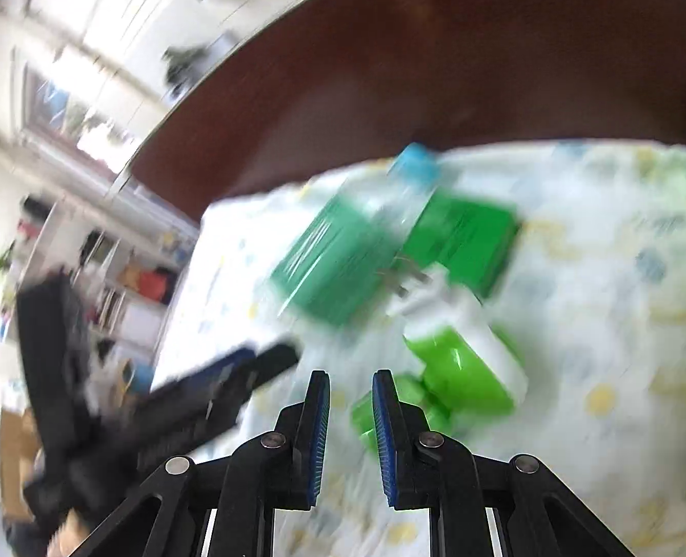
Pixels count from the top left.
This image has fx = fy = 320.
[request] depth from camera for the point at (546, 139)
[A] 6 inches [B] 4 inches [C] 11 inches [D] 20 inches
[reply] [A]
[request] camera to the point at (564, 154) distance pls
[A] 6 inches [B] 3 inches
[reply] [A]
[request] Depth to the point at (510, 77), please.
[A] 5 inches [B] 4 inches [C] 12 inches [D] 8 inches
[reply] [A]
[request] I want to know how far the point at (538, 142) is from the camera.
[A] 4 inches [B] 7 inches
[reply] [B]
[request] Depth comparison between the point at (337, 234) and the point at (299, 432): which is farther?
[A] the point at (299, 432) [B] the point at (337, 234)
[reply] [B]
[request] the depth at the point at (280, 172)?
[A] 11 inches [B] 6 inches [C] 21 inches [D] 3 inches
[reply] [A]
